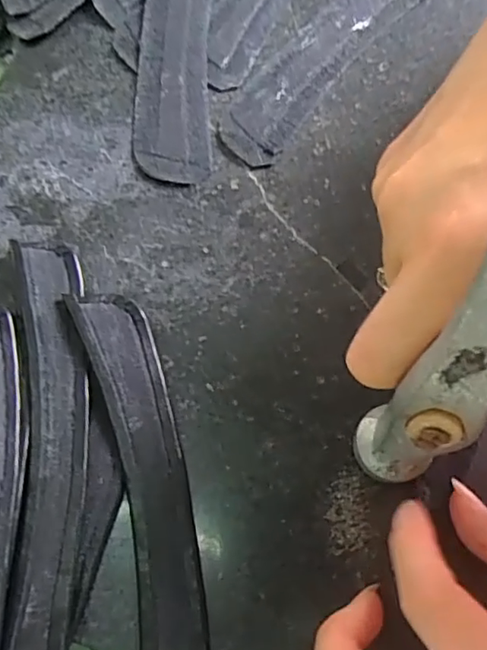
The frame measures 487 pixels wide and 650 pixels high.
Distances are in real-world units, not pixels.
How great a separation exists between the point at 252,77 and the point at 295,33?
0.121 ft

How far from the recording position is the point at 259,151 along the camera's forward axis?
28.3 cm

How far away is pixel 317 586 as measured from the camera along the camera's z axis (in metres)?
0.201

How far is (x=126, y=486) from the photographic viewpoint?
0.218 meters

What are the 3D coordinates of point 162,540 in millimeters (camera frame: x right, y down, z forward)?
(-30, 81, 209)

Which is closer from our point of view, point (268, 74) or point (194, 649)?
point (194, 649)

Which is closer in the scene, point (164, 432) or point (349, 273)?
point (164, 432)

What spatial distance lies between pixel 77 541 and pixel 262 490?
7.0 cm

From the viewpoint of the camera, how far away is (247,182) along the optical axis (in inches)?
10.98

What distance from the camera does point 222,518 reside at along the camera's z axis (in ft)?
0.698

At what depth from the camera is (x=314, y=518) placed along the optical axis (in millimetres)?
212

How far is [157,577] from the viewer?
20.4cm

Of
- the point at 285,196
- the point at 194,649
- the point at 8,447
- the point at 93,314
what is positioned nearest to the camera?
the point at 194,649

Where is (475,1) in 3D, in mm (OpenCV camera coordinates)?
(128, -175, 326)

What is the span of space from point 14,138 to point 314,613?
0.252m

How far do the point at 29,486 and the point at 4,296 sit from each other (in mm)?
87

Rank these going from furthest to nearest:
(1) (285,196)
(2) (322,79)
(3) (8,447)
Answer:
(2) (322,79)
(1) (285,196)
(3) (8,447)

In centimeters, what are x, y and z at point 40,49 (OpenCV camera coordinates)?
(-10.2, -13.7, 31.6)

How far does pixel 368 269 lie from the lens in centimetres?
25.7

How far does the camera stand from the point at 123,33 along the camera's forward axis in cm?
31.6

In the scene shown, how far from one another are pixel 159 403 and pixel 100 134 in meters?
0.140

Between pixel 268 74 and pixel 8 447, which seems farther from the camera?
pixel 268 74

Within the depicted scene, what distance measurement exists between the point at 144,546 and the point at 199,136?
0.189 metres
